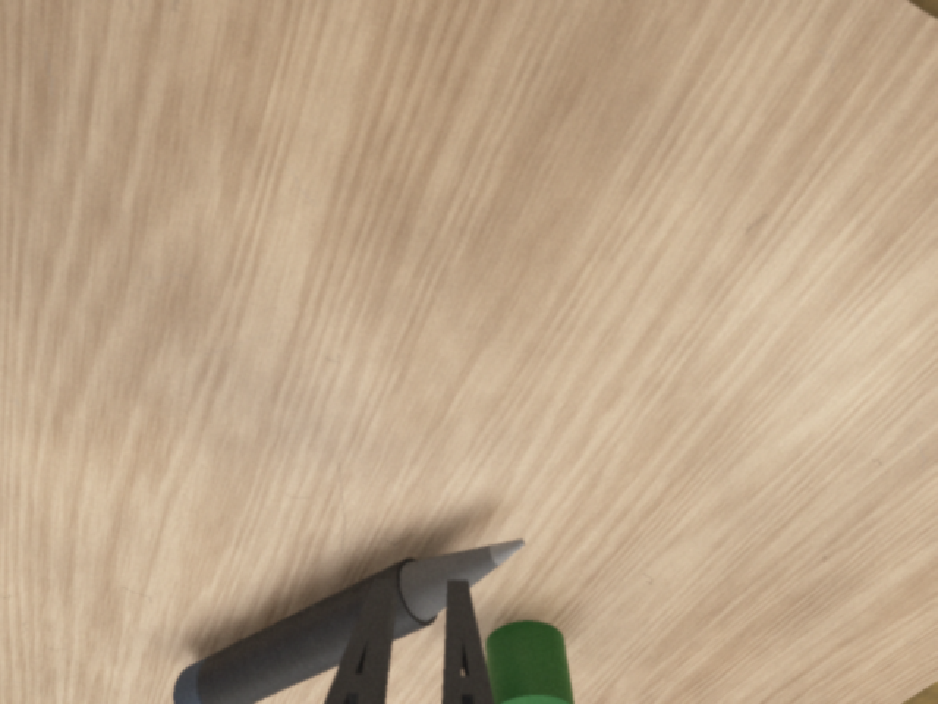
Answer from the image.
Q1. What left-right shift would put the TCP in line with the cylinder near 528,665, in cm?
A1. 3 centimetres to the right

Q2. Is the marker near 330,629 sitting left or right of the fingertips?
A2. left

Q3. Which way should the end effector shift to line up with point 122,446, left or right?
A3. left

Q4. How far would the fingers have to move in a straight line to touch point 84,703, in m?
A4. approx. 0.15 metres

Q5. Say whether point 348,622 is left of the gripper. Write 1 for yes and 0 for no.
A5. 1

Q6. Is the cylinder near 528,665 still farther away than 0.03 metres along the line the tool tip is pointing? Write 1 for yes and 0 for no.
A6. 0

